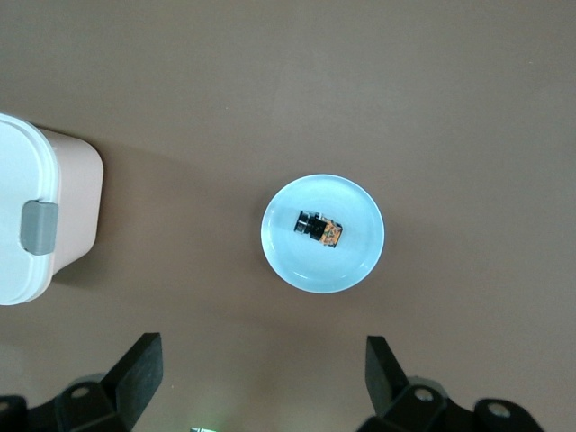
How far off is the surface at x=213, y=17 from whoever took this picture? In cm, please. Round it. 50 centimeters
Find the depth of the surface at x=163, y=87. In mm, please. 522 millimeters
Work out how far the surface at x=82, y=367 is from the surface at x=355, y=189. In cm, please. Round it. 58 centimeters
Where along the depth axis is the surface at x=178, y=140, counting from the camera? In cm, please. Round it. 54 centimeters
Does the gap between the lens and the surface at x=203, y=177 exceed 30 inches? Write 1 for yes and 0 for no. 0
